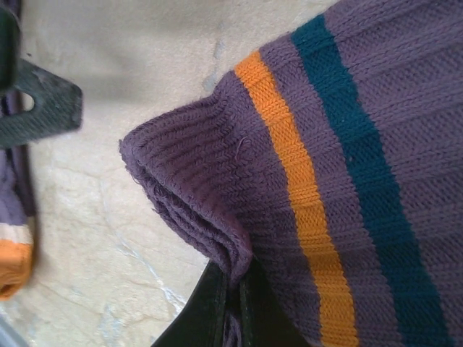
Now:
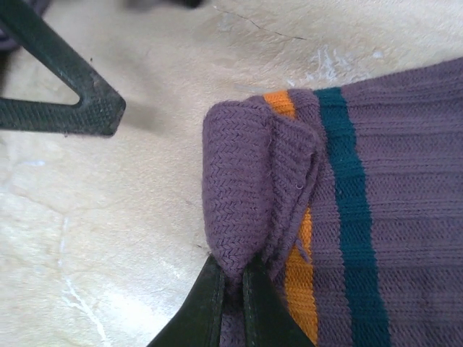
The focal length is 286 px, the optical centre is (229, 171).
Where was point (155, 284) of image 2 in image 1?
hidden
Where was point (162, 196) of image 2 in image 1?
hidden
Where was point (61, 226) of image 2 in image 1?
[99, 189]
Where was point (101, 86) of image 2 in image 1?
moved
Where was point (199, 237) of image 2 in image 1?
hidden
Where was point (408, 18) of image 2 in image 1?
out of view
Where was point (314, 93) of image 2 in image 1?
moved
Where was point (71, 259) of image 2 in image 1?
[115, 216]
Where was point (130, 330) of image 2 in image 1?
[174, 268]
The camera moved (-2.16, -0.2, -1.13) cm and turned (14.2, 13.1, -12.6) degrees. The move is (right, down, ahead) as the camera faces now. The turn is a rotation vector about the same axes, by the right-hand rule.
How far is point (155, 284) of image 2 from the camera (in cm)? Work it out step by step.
In image 1: hidden, so can't triangulate
Depth ≈ 11.1 cm
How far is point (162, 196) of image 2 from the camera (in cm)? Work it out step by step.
In image 1: hidden, so can't triangulate
Depth ≈ 12.1 cm
